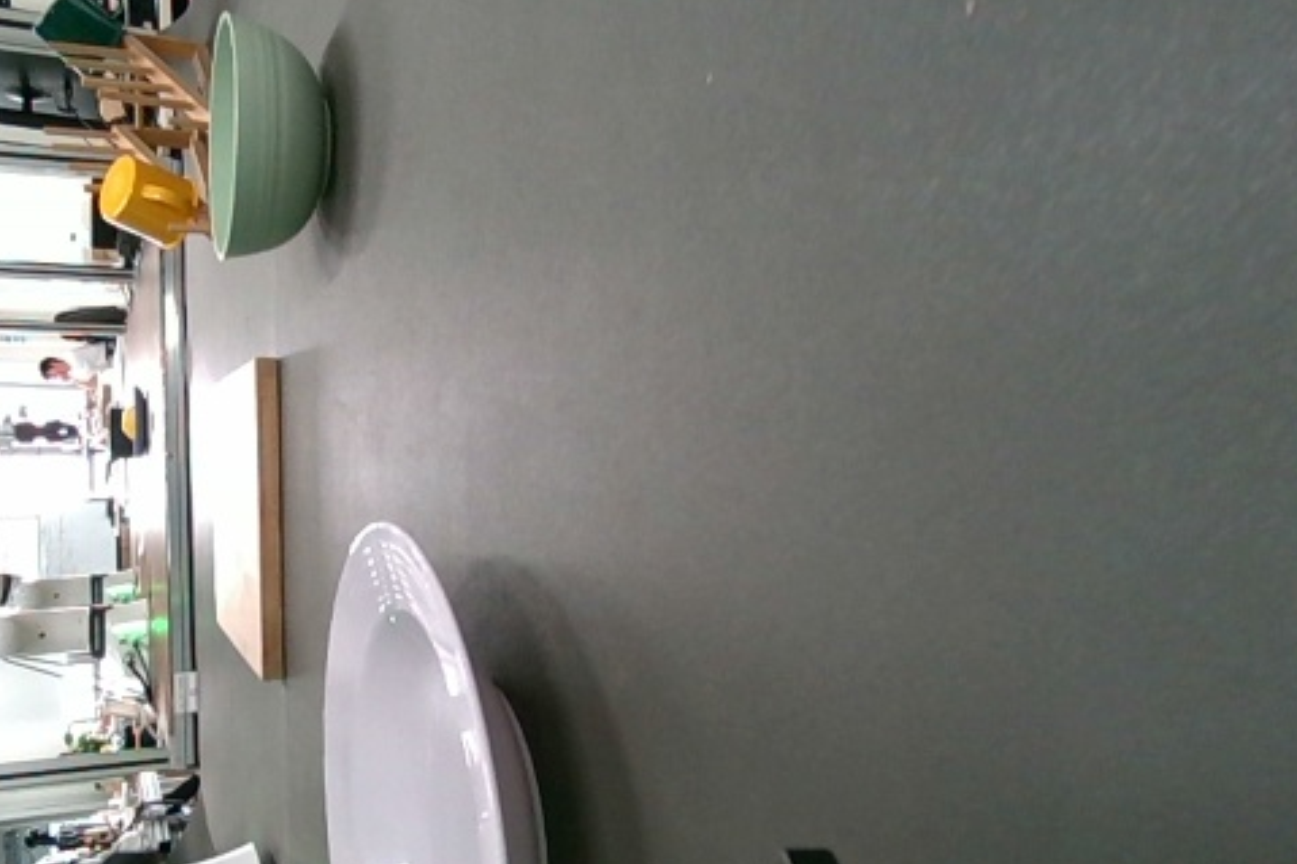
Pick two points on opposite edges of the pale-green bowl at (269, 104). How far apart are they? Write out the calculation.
Actual size ≈ 11.2 cm
Edge pixels: (269, 31), (269, 247)
Apparent size = 247 - 31 = 216 px
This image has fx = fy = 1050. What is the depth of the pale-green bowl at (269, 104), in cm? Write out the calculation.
Depth = focal length * actual size / apparent size = 1050 * 11.2 / 216 = 54.4 cm
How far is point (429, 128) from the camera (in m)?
0.42
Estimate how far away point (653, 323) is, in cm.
25.7
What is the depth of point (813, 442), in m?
0.20
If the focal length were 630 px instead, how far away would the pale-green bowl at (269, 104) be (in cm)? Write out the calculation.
Depth = focal length * actual size / apparent size = 630 * 11.2 / 216 = 32.7 cm
